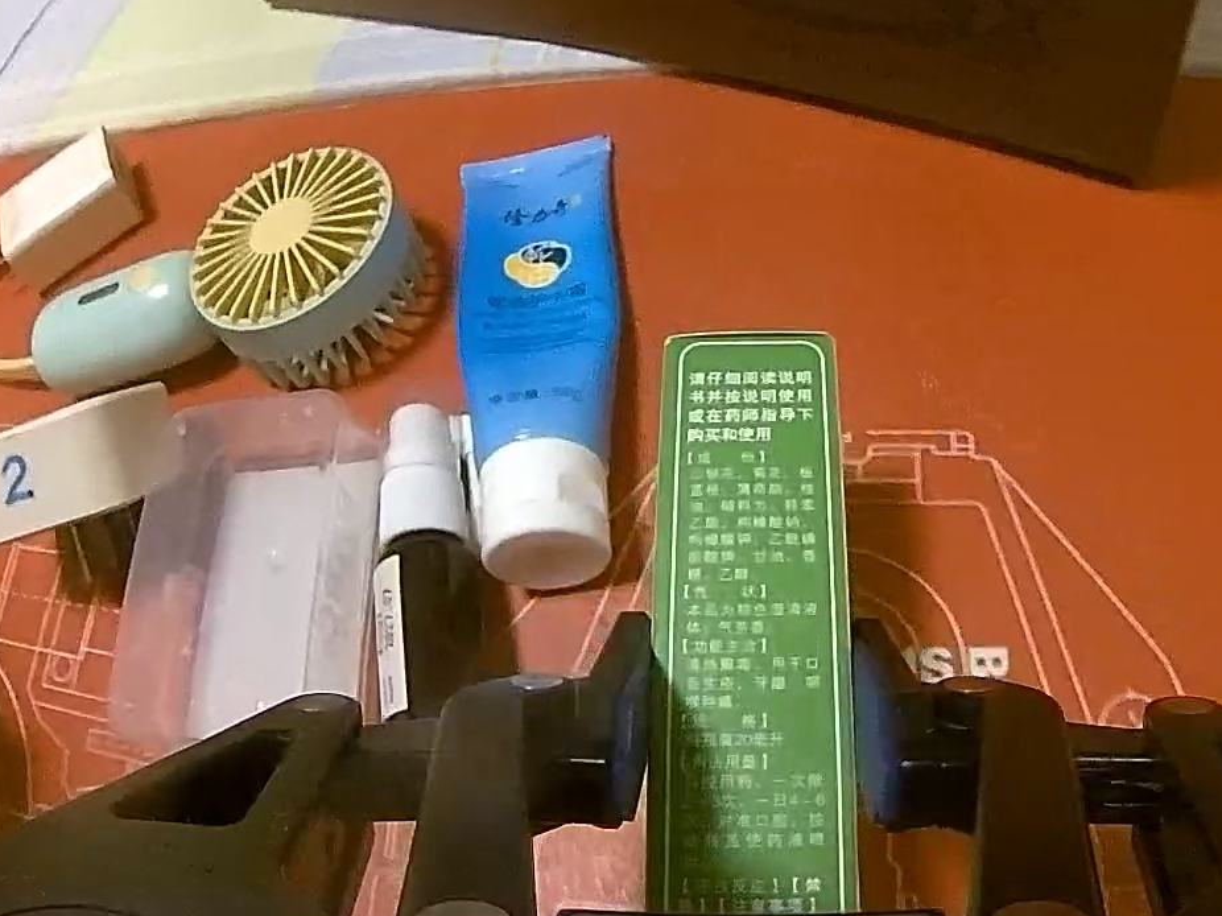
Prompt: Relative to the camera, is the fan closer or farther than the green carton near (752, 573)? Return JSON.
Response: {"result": "farther"}

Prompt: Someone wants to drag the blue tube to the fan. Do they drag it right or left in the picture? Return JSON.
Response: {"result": "left"}

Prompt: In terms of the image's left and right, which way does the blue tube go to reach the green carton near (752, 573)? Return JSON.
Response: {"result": "right"}

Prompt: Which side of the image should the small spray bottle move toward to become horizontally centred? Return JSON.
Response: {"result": "right"}

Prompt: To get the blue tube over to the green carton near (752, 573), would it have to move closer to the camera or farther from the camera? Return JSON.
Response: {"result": "closer"}

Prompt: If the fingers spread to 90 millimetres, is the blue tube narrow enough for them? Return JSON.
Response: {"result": true}

